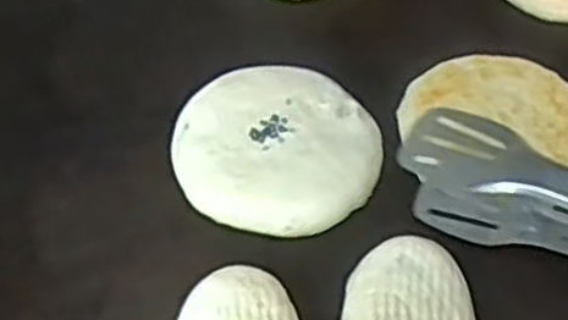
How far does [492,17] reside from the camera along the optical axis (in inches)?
23.42

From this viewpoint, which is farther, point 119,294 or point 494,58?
point 494,58

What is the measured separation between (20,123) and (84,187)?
65 millimetres

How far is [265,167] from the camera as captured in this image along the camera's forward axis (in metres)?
0.50

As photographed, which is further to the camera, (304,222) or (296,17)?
(296,17)

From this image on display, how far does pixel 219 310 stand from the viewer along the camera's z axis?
44.9cm

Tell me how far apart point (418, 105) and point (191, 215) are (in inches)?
5.86

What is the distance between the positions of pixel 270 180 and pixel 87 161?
11.4 cm

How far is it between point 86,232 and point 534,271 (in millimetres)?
248

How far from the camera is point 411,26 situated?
593 millimetres

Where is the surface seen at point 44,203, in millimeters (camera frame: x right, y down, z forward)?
(-135, 24, 512)

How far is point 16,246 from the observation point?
494 mm

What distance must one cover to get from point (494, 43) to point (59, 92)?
28.1cm

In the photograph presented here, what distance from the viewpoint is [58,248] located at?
0.49m

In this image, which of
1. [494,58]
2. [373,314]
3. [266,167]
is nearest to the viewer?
[373,314]

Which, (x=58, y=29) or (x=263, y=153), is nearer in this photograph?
(x=263, y=153)

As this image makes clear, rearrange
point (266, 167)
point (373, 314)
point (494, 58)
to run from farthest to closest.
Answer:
point (494, 58), point (266, 167), point (373, 314)

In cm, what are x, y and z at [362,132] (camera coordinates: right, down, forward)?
(4.6, -1.6, 51.4)

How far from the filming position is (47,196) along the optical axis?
1.691 feet

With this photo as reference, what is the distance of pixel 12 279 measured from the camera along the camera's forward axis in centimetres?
48.1

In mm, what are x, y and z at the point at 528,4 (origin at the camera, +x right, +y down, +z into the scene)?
(165, -105, 588)

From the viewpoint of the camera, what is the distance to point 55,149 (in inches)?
21.07

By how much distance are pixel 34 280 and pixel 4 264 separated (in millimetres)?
20
